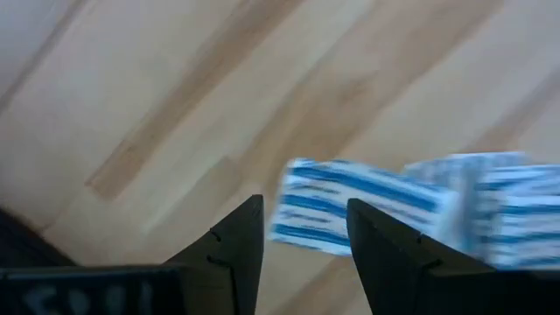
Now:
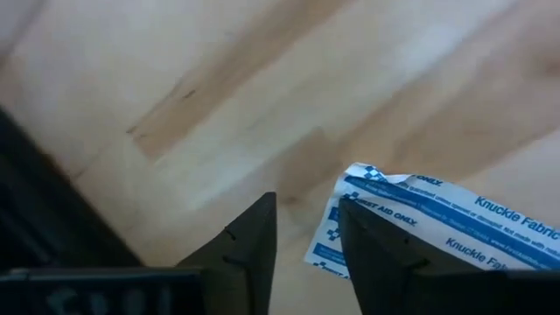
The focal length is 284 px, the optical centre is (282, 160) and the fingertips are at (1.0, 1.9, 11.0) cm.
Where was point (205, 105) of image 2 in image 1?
[142, 154]
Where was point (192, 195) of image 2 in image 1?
[142, 221]
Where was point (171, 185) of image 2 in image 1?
[126, 216]
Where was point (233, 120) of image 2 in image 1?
[163, 161]
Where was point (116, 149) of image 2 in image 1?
[79, 199]
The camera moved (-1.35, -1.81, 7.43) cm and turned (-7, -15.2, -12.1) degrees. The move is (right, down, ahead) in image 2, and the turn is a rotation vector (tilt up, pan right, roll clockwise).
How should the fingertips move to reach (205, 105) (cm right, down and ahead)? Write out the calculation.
Same point in image 1: (142, 154)
Lens distortion: too large to triangulate
Estimated depth ≈ 9.6 cm
Right of the camera = (x − centre x) × depth ÷ focal length = (205 − 282) × 9.6 ÷ 284 = -2.6 cm
Down from the camera = (y − centre y) × depth ÷ focal length = (105 − 160) × 9.6 ÷ 284 = -1.9 cm
From the fingertips = (right, down, depth) − fingertips = (-2.6, -1.9, 9.6) − (1.0, 1.9, 11.0) = (-3.6, -3.8, -1.4) cm
Between the fingers? no
